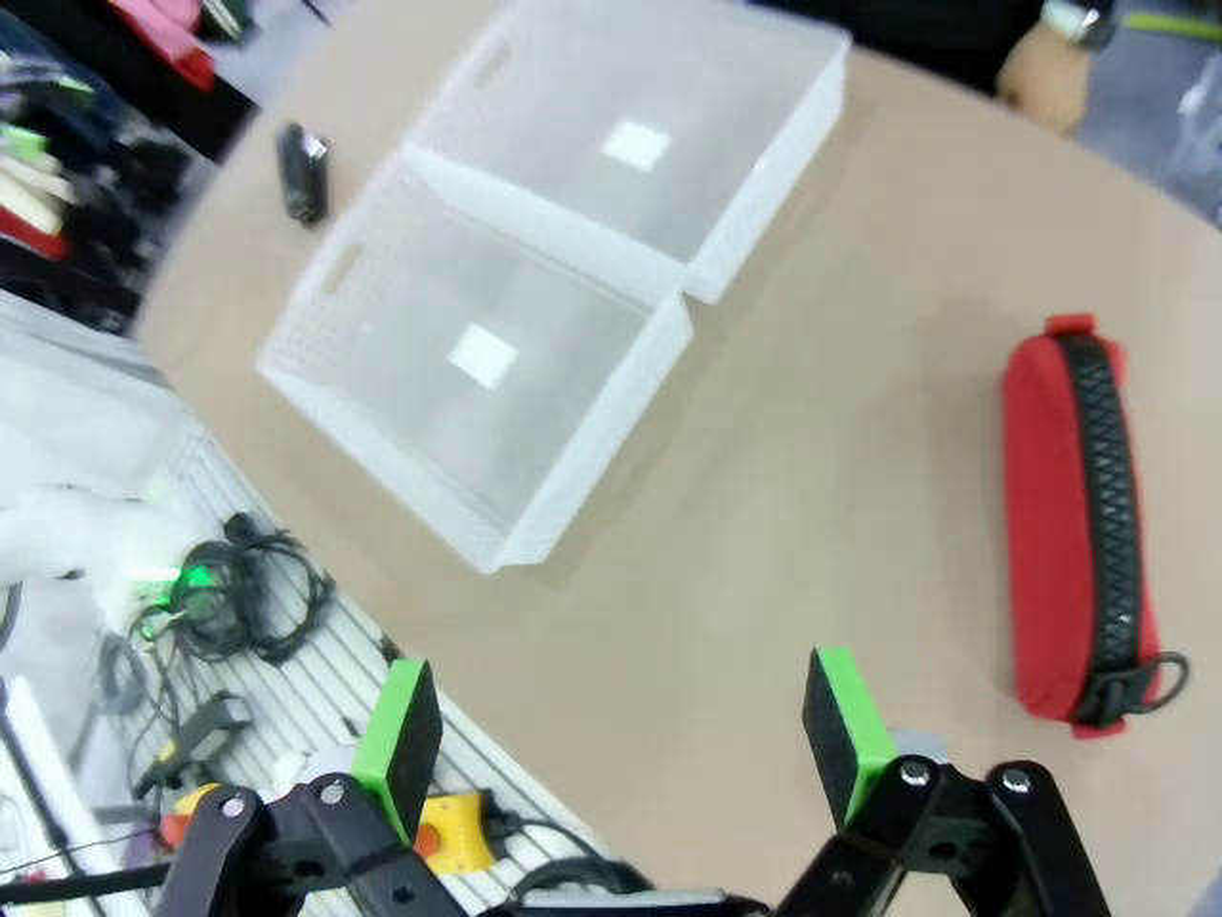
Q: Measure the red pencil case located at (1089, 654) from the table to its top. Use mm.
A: It stands 101 mm high.
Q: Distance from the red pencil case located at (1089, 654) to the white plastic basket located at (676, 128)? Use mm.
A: Roughly 461 mm.
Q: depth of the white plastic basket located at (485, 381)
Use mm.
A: 517 mm or so.
